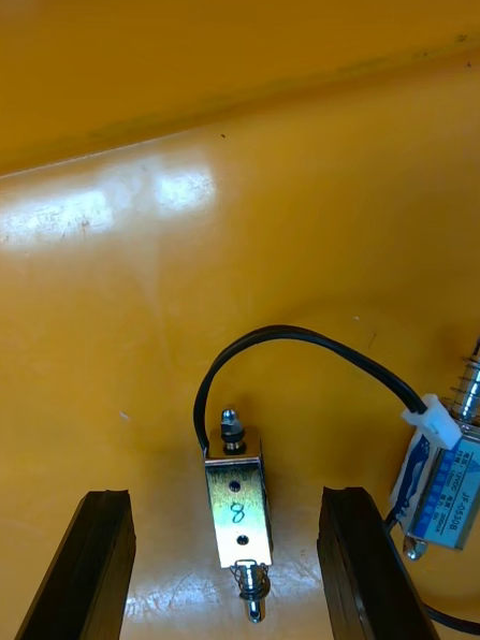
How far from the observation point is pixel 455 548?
0.330 feet

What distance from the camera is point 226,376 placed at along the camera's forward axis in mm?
111

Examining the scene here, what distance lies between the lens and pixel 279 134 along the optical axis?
9.7cm

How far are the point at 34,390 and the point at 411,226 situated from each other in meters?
0.107

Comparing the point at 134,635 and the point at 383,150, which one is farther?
the point at 134,635

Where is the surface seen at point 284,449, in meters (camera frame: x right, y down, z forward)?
(0.012, 0.035, 0.115)

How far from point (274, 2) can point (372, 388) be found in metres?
0.094

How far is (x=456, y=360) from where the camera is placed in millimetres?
107

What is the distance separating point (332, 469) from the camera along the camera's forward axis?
116mm

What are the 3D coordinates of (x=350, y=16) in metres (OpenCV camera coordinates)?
(0.024, -0.067, 0.090)

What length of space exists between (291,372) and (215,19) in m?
0.085

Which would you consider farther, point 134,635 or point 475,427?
point 134,635

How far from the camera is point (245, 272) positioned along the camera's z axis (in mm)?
104

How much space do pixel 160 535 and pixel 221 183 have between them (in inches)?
3.93

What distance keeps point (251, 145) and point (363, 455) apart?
3.33 inches

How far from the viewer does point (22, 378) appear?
0.374 ft

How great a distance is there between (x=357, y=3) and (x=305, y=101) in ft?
0.075

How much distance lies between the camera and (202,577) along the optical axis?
0.126m

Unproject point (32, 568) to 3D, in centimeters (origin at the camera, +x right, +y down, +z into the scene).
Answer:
(-6.3, 7.6, 12.9)

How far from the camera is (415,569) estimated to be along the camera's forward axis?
0.122 meters

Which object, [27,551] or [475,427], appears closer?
[475,427]
